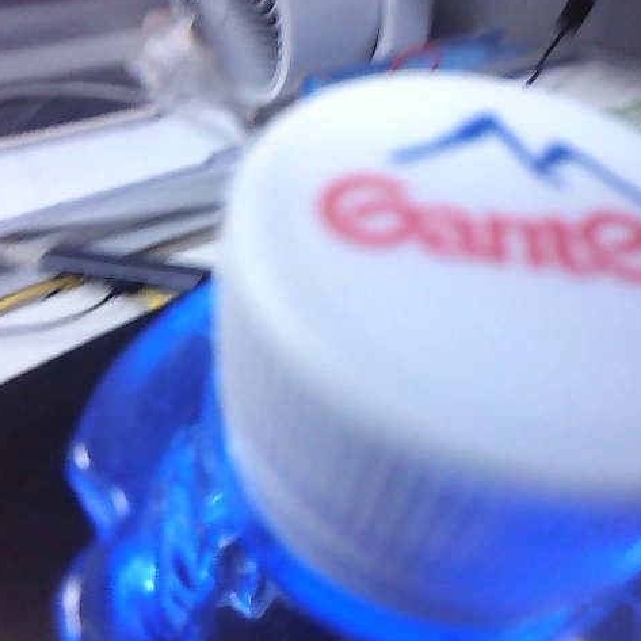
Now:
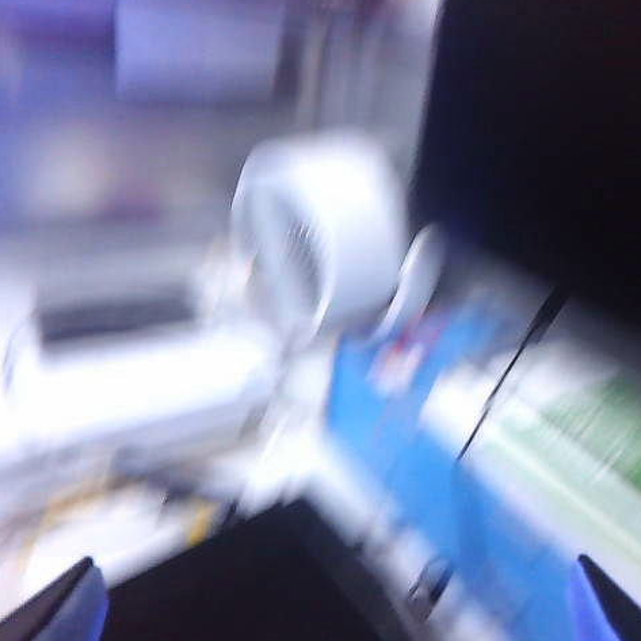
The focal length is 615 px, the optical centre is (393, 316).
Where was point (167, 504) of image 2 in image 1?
[110, 300]
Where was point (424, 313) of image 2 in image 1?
[416, 53]
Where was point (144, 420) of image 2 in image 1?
[81, 220]
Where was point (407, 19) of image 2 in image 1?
out of view
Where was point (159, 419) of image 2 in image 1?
[101, 219]
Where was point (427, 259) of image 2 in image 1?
out of view
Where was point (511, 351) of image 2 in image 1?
[532, 71]
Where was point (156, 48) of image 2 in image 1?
out of view
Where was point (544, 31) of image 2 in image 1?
out of view
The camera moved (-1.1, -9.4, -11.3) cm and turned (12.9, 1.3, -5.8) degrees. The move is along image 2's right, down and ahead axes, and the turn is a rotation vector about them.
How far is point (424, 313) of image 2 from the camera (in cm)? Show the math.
Same point in image 1: (416, 53)
Lens distortion: small
Without the rotation = (416, 53) rotated by (-12.9, -1.3, 5.8) degrees = (419, 207)
Disparity in y = 207 - 313 = -106 px
Pixels from centre = 207 - 316 = -109 px
Depth = (focal length * move down - pixels from centre * move ahead) / disparity = (615 * (-9.4) - (-109) * (-11.3)) / (-106) = (-5781 - 1231.7) / (-106) = -7012.7 / (-106) = 66.2 cm
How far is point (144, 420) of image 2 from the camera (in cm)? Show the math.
Same point in image 1: (81, 220)
Lens distortion: small
Without the rotation = (81, 220) rotated by (-12.9, -1.3, 5.8) degrees = (72, 327)
Disparity in y = 327 - 420 = -93 px
Pixels from centre = 327 - 316 = 11 px
Depth = (focal length * move down - pixels from centre * move ahead) / disparity = (615 * (-9.4) - 11 * (-11.3)) / (-93) = (-5781 - (-124.3)) / (-93) = -5656.7 / (-93) = 60.8 cm
